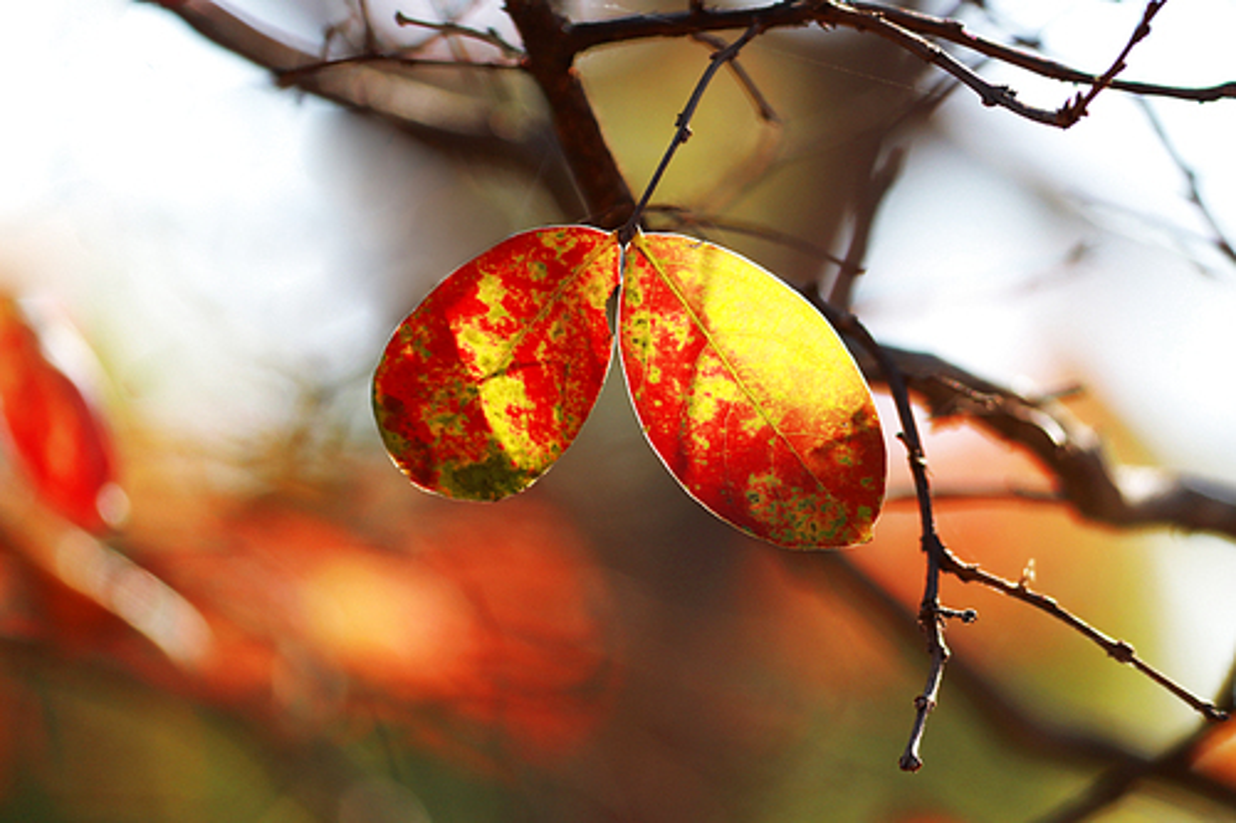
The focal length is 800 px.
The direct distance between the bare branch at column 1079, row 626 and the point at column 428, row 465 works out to 8.3 cm.
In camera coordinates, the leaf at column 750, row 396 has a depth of 10.0 cm.
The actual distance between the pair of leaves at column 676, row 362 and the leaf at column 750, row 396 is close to 1.0 cm.
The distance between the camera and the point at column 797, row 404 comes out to 10.0 cm.
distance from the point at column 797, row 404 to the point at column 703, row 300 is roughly 1.8 cm
